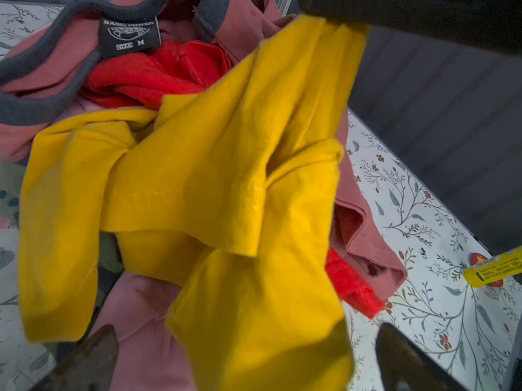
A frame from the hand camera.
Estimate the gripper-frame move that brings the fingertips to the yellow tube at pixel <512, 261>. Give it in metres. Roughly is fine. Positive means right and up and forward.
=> [+0.33, -0.13, +0.18]
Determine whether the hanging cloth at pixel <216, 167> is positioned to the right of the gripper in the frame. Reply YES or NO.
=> NO
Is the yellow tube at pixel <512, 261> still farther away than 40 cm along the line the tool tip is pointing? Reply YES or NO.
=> NO
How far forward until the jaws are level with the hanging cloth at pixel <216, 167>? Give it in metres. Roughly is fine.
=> 0.05
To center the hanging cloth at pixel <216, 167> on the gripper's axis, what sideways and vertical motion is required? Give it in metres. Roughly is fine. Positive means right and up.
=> [-0.01, +0.04]
